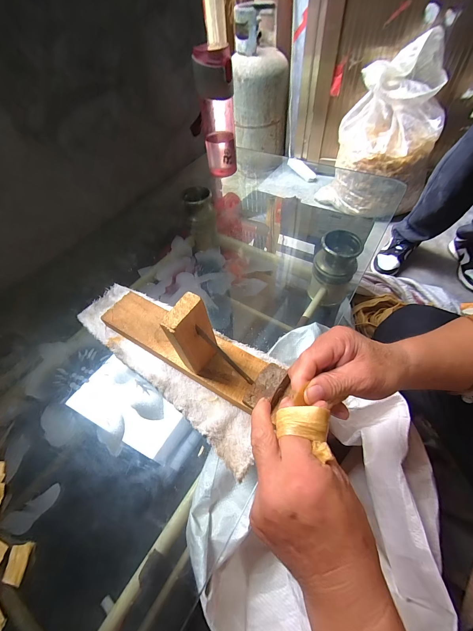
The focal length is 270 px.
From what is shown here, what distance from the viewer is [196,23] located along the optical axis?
54.0 centimetres

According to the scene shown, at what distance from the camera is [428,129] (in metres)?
1.106

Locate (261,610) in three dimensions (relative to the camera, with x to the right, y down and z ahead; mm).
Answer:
(28, 325, 301)

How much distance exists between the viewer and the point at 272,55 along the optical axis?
4.339 ft

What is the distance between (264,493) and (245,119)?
1.704 m

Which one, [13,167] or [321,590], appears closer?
[321,590]

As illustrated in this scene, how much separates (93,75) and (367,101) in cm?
122.4

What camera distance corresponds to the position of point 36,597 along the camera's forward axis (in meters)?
0.486

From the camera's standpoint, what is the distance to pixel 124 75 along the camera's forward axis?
48.4cm

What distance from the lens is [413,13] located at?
1.075m

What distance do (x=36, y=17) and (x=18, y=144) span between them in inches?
6.21

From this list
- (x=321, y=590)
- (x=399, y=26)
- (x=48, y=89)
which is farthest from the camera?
(x=399, y=26)

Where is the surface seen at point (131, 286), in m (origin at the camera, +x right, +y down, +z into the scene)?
(-0.172, -0.047, 0.446)

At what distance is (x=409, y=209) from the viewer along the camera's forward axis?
1.264m

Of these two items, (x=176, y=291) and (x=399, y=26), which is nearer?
(x=176, y=291)

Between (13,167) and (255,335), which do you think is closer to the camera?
(13,167)

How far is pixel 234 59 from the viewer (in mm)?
1266

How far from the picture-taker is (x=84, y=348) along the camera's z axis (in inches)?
15.16

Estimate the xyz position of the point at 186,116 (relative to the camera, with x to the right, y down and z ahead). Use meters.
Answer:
(-0.115, -0.459, 0.632)

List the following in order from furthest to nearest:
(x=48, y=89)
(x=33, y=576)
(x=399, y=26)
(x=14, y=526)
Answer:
(x=399, y=26)
(x=33, y=576)
(x=48, y=89)
(x=14, y=526)

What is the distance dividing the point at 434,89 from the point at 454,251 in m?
0.651

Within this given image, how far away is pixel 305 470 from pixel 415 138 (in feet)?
4.606

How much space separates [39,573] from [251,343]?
25.01 inches
